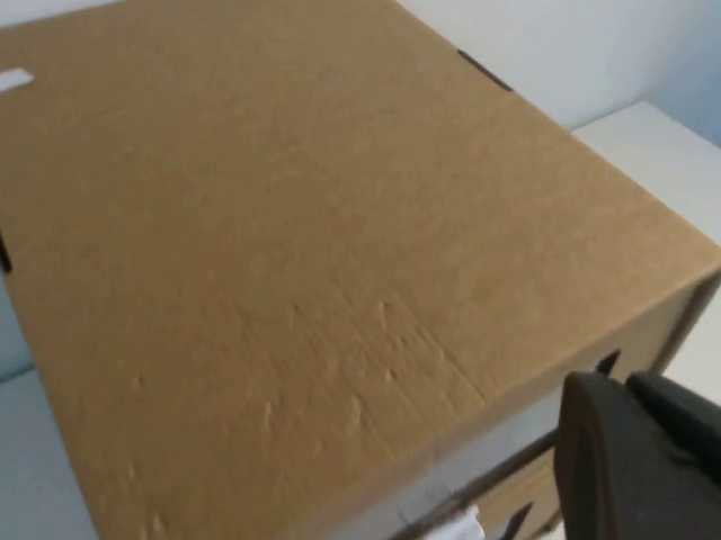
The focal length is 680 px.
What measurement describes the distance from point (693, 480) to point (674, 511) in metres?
0.010

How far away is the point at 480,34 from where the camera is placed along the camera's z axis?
63.7 cm

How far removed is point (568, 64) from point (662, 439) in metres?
0.714

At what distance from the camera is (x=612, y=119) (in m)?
0.856

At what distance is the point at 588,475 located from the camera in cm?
9.9

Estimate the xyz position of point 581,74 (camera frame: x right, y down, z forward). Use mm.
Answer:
(242, -224, 764)

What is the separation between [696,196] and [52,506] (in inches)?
27.31

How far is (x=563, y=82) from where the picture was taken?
2.476 feet

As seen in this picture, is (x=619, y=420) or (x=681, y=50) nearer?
(x=619, y=420)

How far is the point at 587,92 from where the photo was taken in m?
0.792

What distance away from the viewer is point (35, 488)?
0.501m

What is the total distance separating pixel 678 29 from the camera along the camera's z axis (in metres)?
0.808

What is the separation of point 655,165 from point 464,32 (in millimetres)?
312

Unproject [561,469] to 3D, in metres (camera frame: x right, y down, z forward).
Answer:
(0.034, 0.033, 0.117)

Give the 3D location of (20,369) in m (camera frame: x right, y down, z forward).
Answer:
(-0.267, 0.073, 0.540)

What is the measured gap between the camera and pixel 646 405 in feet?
0.337

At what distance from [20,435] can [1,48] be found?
299 millimetres

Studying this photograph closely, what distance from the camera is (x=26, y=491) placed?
0.499 meters
